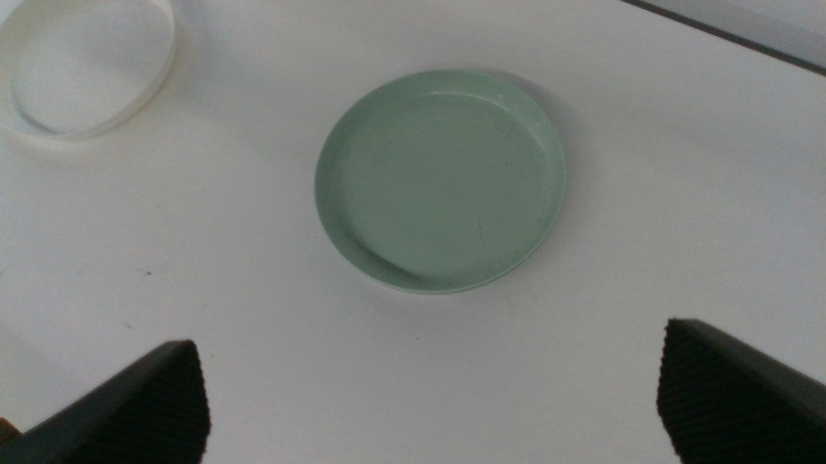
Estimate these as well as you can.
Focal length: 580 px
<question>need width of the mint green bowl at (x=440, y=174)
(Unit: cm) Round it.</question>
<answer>around 18 cm</answer>
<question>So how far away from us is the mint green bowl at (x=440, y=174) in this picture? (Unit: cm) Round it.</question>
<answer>around 44 cm</answer>
